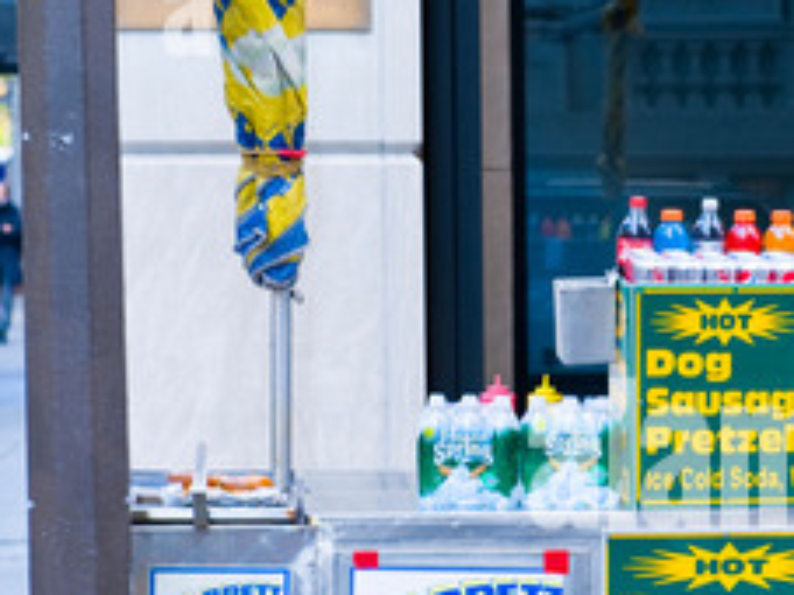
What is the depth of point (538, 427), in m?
6.85
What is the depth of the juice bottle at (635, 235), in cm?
744.9
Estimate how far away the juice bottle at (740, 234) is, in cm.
721.9
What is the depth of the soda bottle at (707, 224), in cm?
725.0
